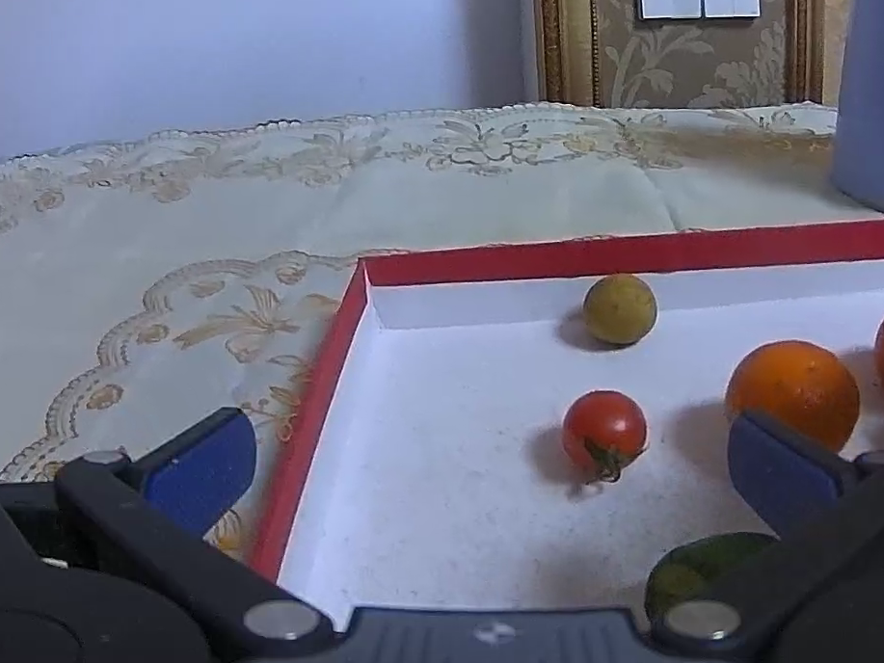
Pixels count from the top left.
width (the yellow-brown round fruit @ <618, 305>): 3 cm
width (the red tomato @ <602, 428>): 3 cm
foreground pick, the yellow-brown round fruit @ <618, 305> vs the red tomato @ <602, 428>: the red tomato
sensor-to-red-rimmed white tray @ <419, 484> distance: 22 cm
